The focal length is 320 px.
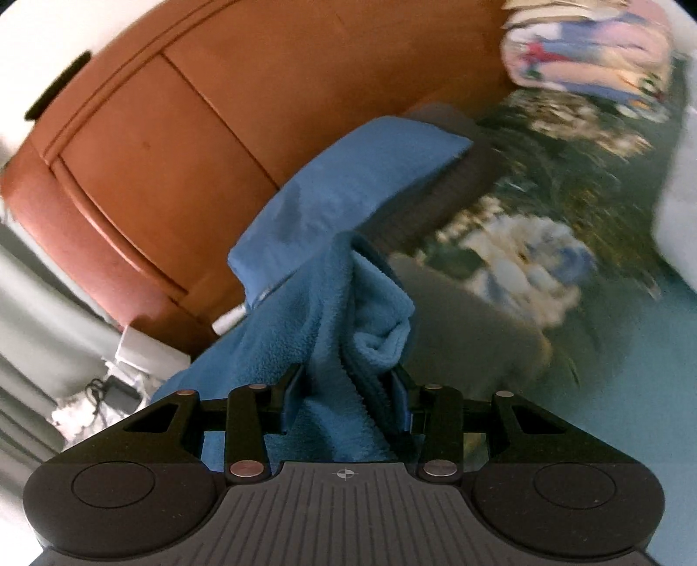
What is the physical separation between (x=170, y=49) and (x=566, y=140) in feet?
2.447

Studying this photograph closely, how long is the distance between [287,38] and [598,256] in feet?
2.002

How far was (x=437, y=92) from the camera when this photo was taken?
59.6cm

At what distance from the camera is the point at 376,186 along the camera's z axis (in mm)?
438

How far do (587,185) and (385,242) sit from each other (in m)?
0.349

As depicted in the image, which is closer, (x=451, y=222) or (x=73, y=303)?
(x=451, y=222)

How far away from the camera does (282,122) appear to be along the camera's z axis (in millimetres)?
508

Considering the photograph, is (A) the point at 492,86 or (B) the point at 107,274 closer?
(B) the point at 107,274

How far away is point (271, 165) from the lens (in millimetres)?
538

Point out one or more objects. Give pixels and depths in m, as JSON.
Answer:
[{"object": "patterned bedding", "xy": [566, 183], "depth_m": 0.416}]

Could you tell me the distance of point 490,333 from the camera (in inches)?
9.65

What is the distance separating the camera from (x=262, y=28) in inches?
16.56

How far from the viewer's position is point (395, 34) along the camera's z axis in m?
0.500

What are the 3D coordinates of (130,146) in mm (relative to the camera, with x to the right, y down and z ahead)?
(-368, -261, 424)

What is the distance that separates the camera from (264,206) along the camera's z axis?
56.9 centimetres

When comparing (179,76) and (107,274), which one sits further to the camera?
(107,274)

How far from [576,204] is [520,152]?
0.184 meters

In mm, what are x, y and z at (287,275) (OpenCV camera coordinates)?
(-76, -31, 424)
